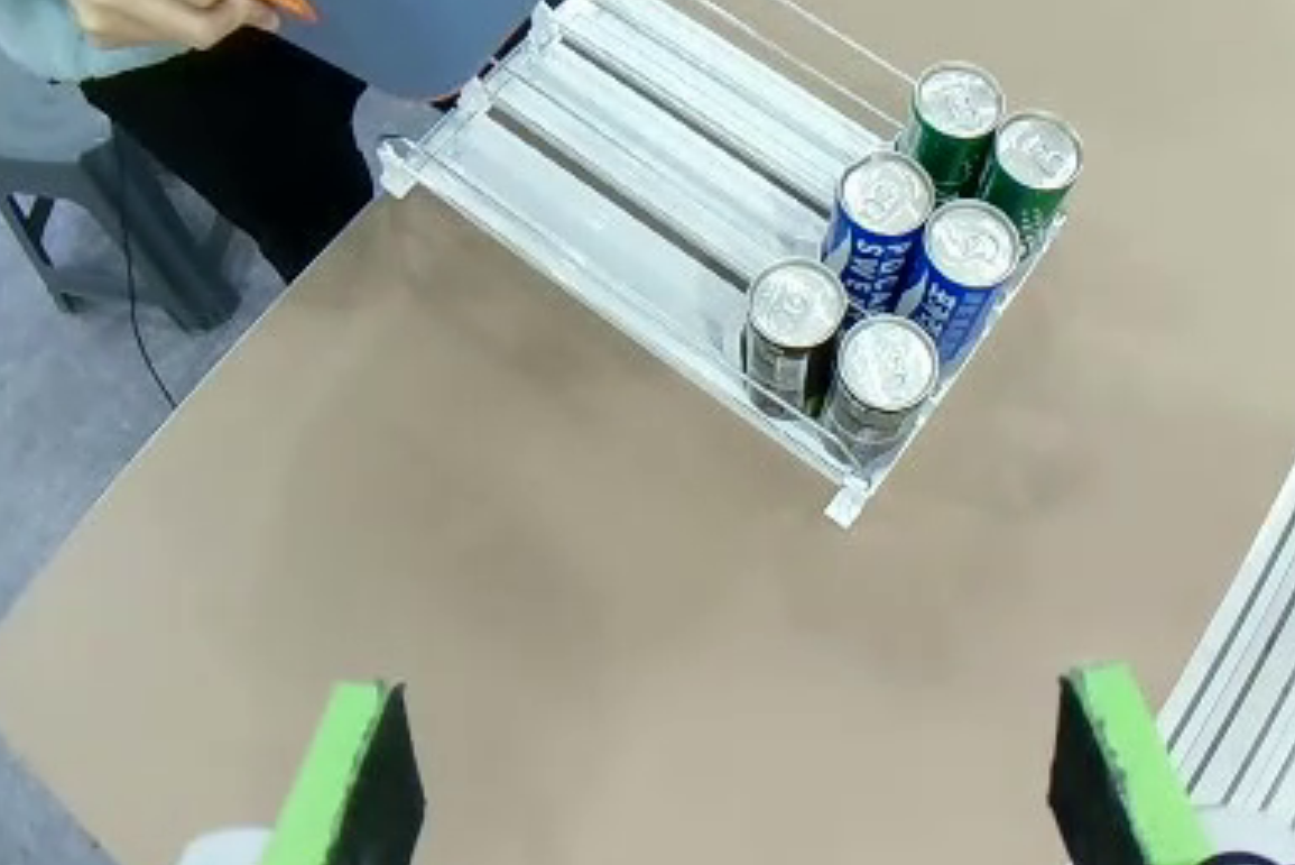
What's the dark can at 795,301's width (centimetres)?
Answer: Approx. 4.5 cm.
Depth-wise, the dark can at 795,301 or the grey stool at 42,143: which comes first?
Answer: The dark can.
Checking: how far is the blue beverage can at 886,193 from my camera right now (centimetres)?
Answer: Approx. 63.4 cm.
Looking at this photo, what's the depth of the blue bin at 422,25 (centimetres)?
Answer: Approx. 57.3 cm.
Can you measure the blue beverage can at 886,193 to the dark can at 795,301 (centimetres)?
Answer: Approx. 7.5 cm.
